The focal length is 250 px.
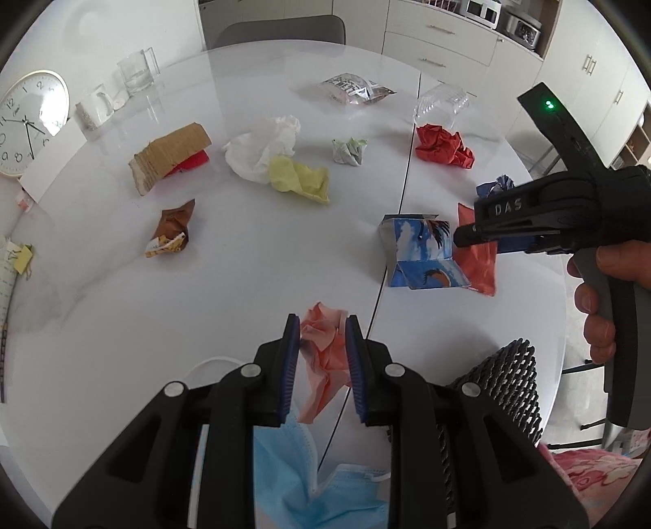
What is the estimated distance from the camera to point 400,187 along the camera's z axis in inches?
9.63

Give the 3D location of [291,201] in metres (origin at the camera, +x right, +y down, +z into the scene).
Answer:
(-0.028, -0.061, 0.232)

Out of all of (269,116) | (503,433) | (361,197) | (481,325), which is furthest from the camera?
(269,116)

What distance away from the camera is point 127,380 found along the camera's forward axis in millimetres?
151

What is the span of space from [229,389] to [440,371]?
16.2 cm

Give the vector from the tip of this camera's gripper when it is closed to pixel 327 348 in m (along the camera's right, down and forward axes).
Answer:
(0.003, 0.004, -0.019)

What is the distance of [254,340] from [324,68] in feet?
1.703

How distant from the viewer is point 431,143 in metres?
0.250

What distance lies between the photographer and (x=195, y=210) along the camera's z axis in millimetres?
227

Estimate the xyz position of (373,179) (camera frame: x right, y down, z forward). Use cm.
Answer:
(5.5, -8.9, 24.7)

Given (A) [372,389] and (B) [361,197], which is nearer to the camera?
(A) [372,389]

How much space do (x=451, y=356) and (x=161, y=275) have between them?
0.258 meters

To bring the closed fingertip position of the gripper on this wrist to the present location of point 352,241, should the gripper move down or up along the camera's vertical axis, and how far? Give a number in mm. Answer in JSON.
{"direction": "up", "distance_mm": 55}

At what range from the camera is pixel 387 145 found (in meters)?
0.277

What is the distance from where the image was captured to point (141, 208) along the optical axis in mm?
230

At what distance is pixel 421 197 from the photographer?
0.785 feet

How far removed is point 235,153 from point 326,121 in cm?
13.0

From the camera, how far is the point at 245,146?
260mm

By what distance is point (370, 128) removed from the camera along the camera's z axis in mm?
292

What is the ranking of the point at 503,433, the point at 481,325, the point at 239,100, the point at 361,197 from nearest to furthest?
the point at 503,433
the point at 481,325
the point at 361,197
the point at 239,100

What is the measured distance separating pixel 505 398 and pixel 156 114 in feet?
2.063

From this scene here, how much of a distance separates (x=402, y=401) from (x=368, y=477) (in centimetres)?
12.3

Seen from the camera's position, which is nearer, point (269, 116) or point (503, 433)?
point (503, 433)

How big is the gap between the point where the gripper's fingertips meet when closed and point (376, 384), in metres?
0.061

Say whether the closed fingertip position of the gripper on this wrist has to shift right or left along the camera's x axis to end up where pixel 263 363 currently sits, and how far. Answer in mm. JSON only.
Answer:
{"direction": "left", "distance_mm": 20}

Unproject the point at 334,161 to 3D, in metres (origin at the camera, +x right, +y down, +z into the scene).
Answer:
(0.014, -0.113, 0.259)

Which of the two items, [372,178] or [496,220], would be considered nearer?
[496,220]
